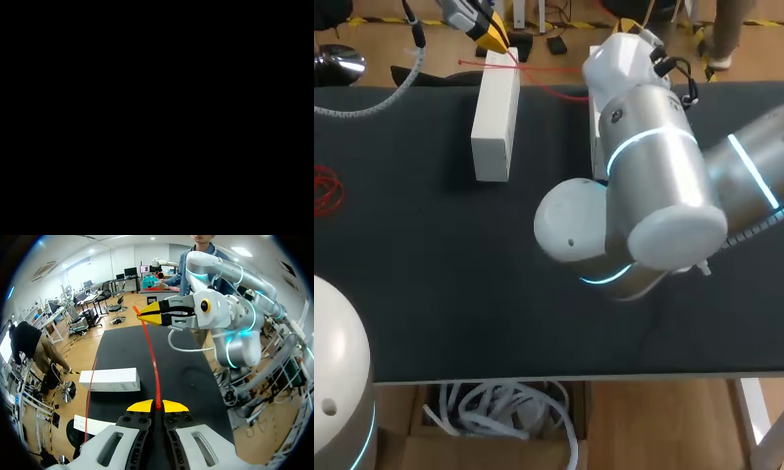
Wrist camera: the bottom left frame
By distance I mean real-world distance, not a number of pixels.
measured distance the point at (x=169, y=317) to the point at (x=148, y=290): 164.1 cm.
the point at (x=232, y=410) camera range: 81.7 cm.
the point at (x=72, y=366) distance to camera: 143.9 cm.
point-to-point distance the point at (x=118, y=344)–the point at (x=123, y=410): 42.4 cm.
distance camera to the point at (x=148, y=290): 147.6 cm.
